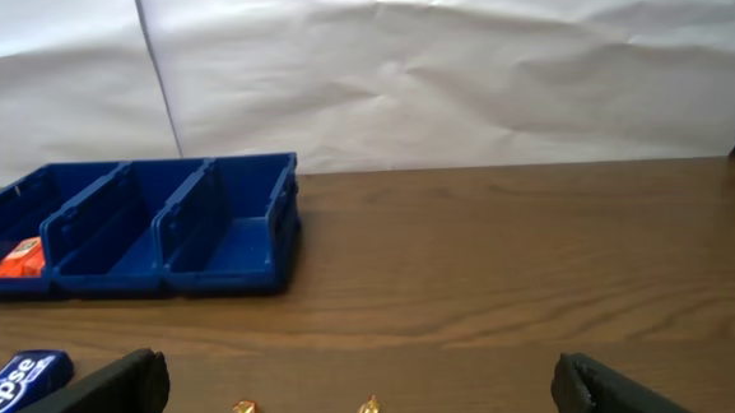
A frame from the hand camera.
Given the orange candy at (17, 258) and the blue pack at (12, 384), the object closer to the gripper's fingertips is the blue pack.
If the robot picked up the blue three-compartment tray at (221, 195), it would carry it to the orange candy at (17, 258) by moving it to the left in the frame.
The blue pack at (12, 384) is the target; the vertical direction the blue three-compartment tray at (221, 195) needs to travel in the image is down.
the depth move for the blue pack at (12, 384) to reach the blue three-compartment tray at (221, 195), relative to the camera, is farther
